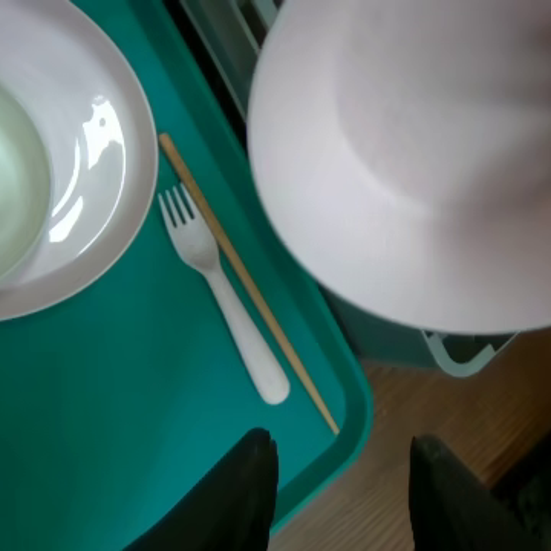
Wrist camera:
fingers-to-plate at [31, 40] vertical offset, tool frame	Up 0.069 metres.
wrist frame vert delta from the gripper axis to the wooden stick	Up 0.010 metres.
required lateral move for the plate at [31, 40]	Left.
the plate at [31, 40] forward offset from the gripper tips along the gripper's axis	0.232 metres.
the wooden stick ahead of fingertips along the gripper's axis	0.243 metres.
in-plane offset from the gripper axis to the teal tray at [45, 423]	Left 0.171 metres, down 0.128 metres.
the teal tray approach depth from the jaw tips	0.145 metres.
